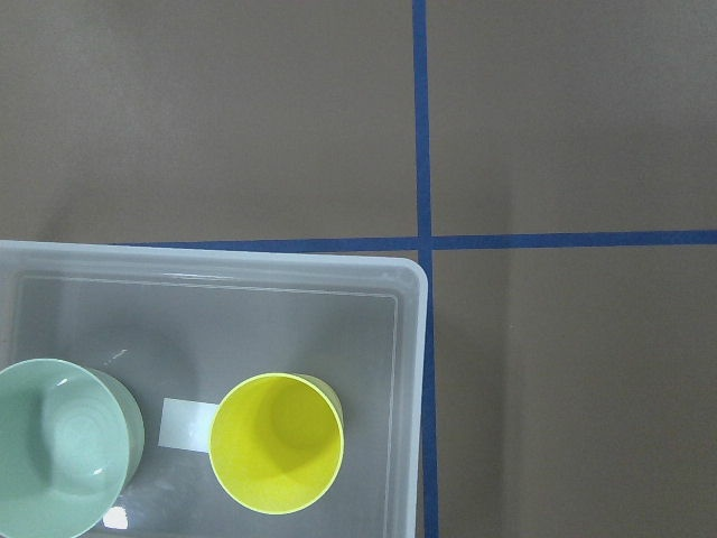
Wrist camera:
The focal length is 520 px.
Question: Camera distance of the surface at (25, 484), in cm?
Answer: 38.1

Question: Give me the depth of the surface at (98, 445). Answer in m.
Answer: 0.384

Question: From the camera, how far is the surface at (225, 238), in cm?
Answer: 39.2

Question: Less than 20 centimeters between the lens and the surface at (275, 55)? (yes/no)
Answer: No

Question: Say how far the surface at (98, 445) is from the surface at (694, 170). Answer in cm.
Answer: 47.5

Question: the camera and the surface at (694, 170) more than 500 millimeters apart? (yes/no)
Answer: No

